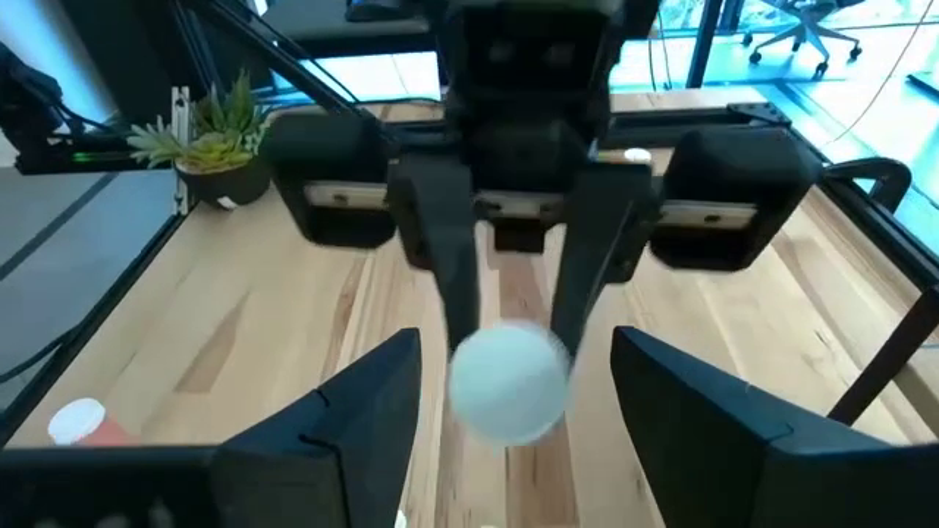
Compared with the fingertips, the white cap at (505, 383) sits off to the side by 0.005 m to the left.
